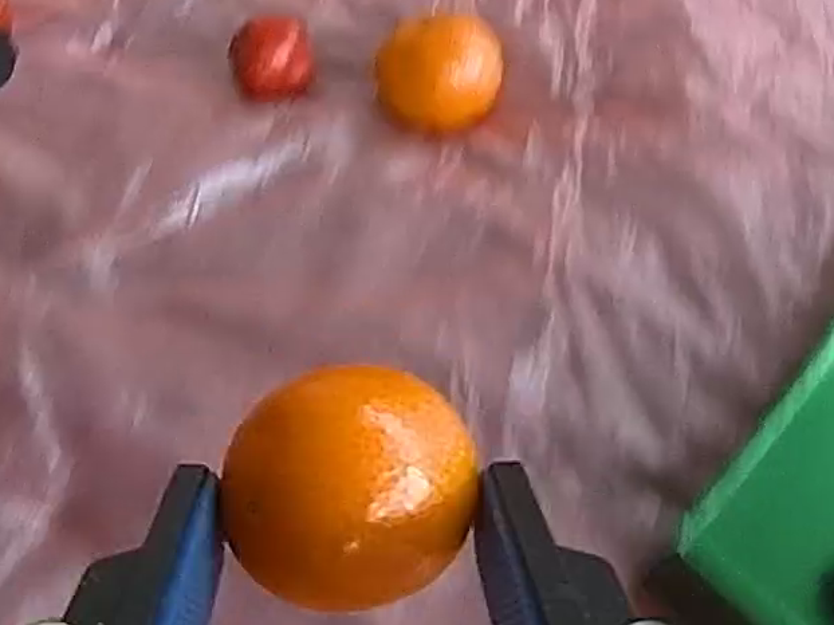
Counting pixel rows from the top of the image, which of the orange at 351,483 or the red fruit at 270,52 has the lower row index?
the red fruit
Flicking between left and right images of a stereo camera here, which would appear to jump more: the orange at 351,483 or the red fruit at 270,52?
the orange
